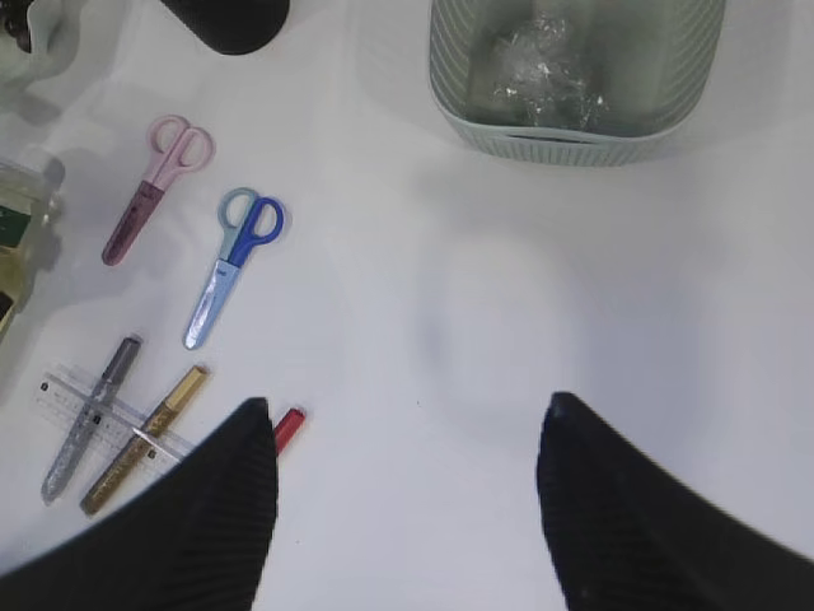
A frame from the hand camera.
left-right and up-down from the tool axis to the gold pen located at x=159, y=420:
17 cm to the left, 20 cm down
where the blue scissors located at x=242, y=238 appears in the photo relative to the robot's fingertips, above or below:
above
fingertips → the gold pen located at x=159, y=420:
37 cm
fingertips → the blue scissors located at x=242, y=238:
36 cm
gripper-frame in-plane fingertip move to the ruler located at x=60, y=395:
25 cm to the left, 20 cm down
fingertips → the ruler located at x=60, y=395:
43 cm
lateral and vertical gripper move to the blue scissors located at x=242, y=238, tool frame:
11 cm to the left, 9 cm down
